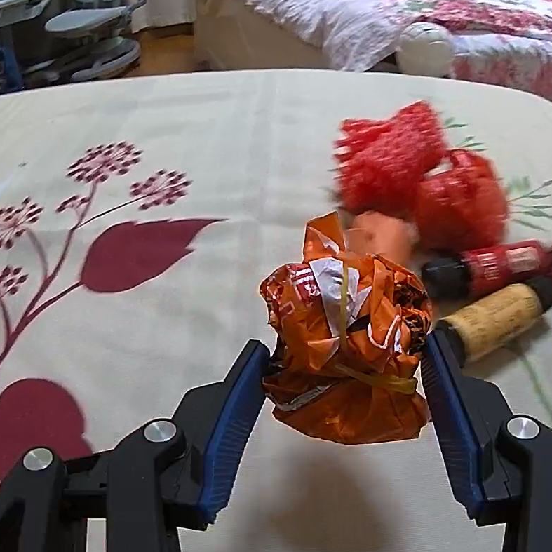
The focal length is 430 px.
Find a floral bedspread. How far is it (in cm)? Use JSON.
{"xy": [527, 31], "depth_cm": 78.6}
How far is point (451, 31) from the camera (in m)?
0.695
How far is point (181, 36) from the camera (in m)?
2.425
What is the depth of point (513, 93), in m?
0.442
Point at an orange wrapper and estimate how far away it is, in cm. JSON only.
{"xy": [351, 319], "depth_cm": 10.3}
